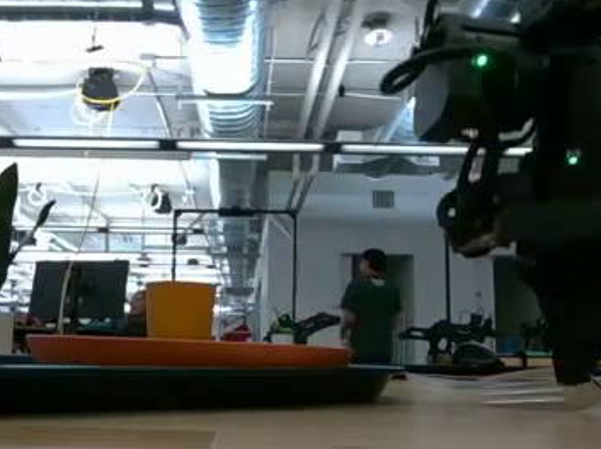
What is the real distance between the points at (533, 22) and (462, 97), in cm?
6.9
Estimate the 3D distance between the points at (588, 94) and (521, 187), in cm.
6.3
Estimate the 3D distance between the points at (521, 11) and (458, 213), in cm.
15.6
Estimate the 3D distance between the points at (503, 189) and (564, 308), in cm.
8.7
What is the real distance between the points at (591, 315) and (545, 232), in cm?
7.0
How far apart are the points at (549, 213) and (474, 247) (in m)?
0.12
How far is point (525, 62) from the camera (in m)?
0.33
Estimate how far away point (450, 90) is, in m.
0.33
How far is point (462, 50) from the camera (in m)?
0.32
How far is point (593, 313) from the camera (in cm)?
31.5
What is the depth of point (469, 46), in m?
0.33
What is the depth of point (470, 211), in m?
0.36
